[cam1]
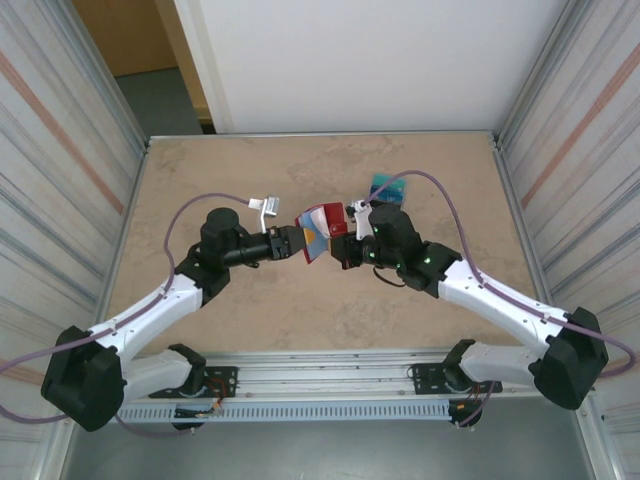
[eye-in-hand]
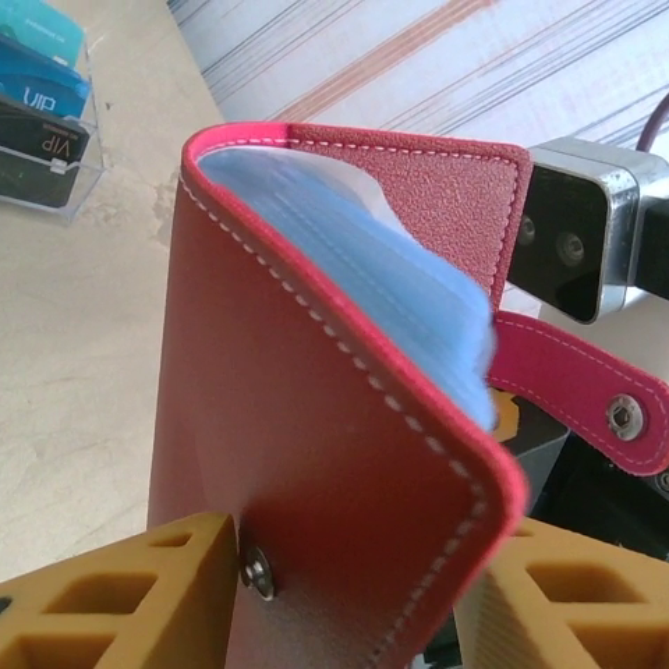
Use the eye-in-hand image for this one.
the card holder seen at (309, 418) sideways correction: 0.3 cm to the left
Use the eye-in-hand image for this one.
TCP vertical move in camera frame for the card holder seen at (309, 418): up
